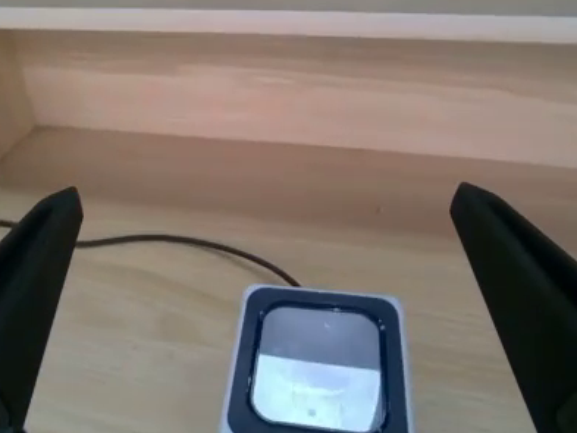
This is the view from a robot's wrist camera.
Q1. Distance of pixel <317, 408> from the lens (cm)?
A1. 23.5 cm

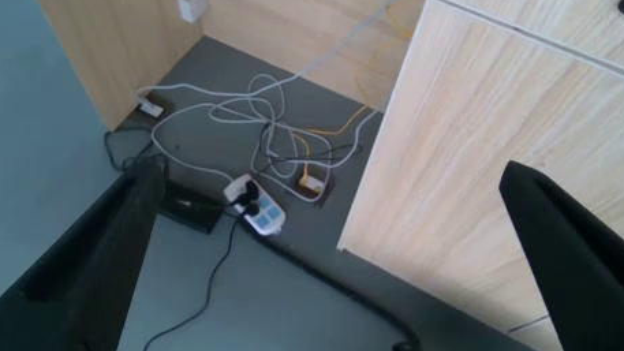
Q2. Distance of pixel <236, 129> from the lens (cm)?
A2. 122.8 cm

